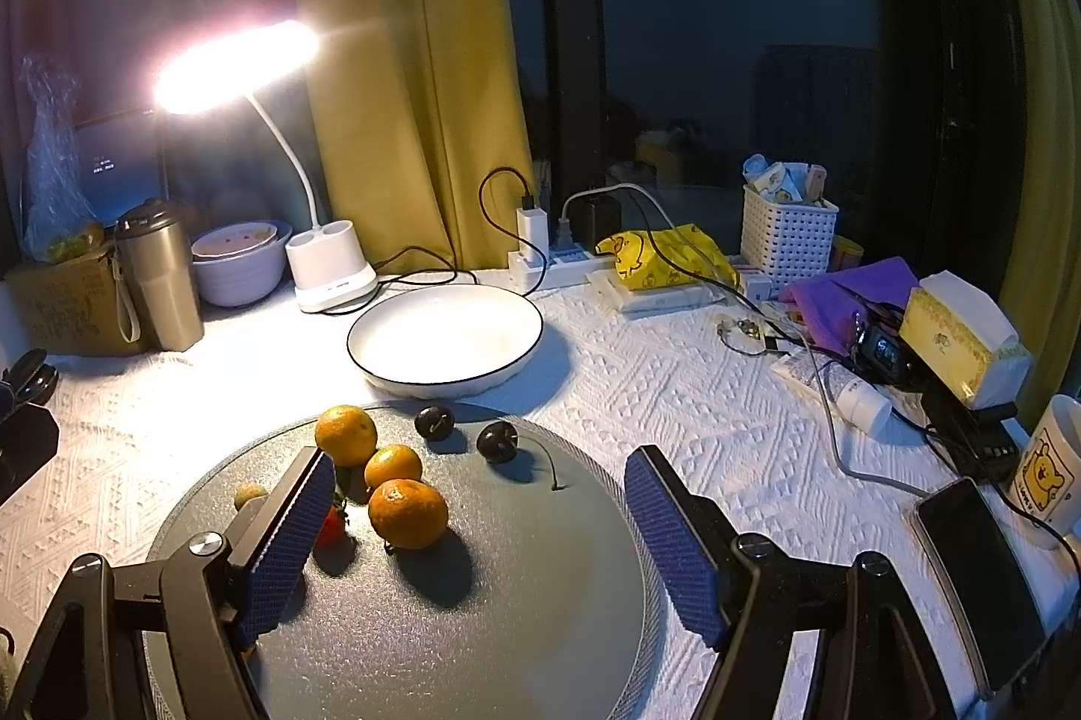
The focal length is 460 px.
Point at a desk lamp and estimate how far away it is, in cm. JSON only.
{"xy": [214, 72], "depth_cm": 32.7}
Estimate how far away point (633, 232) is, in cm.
49.0
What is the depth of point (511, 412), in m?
0.35
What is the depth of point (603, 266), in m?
0.54
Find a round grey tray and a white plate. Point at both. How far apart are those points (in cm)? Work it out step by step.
Round grey tray: pixel (475, 668), depth ≈ 17.6 cm
White plate: pixel (455, 339), depth ≈ 44.6 cm
Gap in the image plane ≈ 15.4 cm
Depth gap = 44.6 − 17.6 = 27.0 cm
Straight-line distance = √(gap in the image plane² + depth gap²) = √(15.4² + 27.0²) = 31.1 cm
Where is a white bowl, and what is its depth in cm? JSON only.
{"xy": [243, 278], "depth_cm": 50.6}
